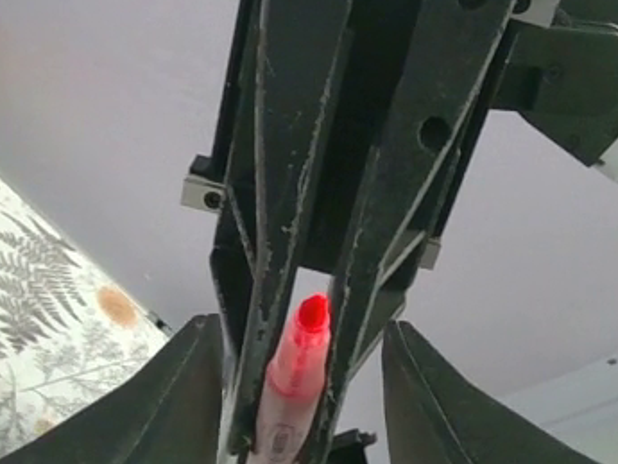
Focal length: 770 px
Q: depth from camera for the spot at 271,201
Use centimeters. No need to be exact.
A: I'd say 17 cm.
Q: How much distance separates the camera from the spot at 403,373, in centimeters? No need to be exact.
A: About 12 cm.
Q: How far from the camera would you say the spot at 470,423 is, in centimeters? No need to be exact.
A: Approximately 9 cm.
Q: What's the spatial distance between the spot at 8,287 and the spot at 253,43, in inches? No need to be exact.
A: That's roughly 17 in.
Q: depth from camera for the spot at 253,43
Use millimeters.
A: 202 mm or so.
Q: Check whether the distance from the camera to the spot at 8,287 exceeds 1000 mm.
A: no
